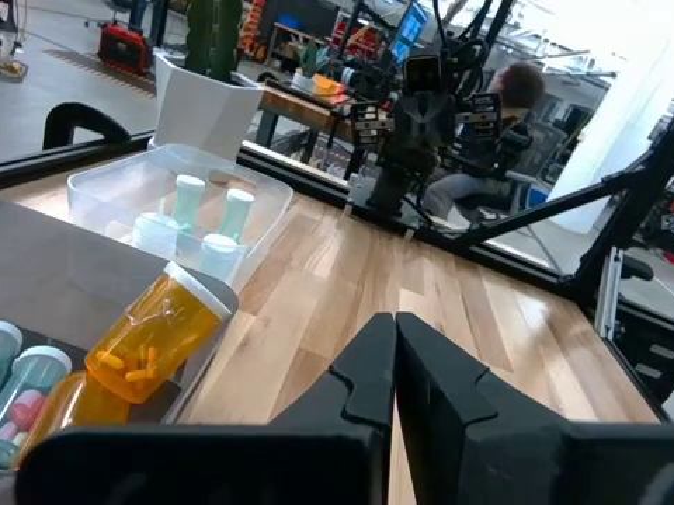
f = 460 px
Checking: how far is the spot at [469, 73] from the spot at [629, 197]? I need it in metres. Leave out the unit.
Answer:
0.321
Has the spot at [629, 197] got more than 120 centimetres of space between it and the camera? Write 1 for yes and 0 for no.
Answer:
0
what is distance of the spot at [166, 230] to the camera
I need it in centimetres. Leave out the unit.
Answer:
35.9
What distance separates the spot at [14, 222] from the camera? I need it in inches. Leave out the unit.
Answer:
11.1
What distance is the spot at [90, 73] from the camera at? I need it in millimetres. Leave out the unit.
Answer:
4456
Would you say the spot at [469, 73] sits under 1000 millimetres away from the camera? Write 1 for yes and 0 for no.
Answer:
1
